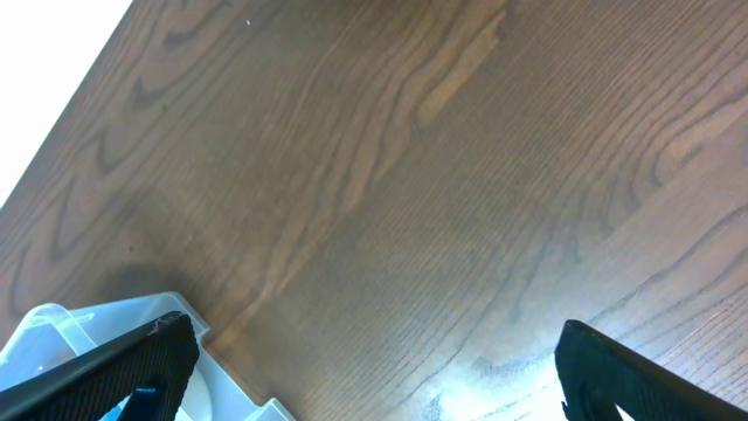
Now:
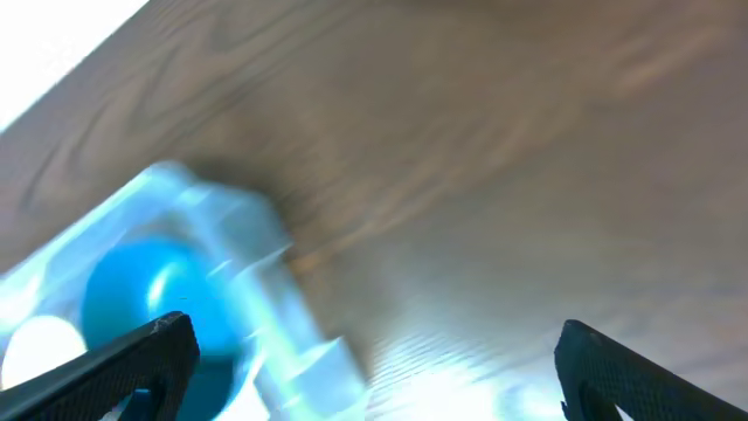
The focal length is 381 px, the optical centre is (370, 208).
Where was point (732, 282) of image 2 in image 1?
[575, 249]
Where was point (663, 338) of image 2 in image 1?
[539, 317]
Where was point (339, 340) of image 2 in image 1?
[273, 400]
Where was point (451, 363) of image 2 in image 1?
[373, 394]
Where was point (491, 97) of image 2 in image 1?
[331, 148]
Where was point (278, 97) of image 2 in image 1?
[163, 199]
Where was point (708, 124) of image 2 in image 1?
[508, 119]
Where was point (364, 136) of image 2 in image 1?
[240, 212]
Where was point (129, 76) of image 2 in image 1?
[39, 216]
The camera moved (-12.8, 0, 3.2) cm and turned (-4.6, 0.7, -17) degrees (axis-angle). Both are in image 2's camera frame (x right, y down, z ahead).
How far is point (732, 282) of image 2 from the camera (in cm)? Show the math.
Same point in image 1: (575, 249)
Lens distortion: small
Corrected for the turn = (575, 249) rotated by (4.6, -0.7, 17) degrees = (551, 275)
Parallax in x = 551 − 732 = -181 px
Pixels from centre = 551 − 370 = 181 px
Depth = (focal length × move right − pixels from centre × move ahead) ÷ parallax = (381 × (-12.8) − 181 × 3.2) ÷ (-181) = (-4876.8 − 579.2) ÷ (-181) = -5456 ÷ (-181) = 30.1 cm
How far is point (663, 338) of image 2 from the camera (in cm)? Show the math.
Same point in image 1: (539, 317)
Lens distortion: small
Corrected for the turn = (539, 317) rotated by (4.6, -0.7, 17) degrees = (496, 327)
Parallax in x = 496 − 663 = -167 px
Pixels from centre = 496 − 370 = 126 px
Depth = (focal length × move right − pixels from centre × move ahead) ÷ parallax = (381 × (-12.8) − 126 × 3.2) ÷ (-167) = (-4876.8 − 403.2) ÷ (-167) = -5280 ÷ (-167) = 31.6 cm
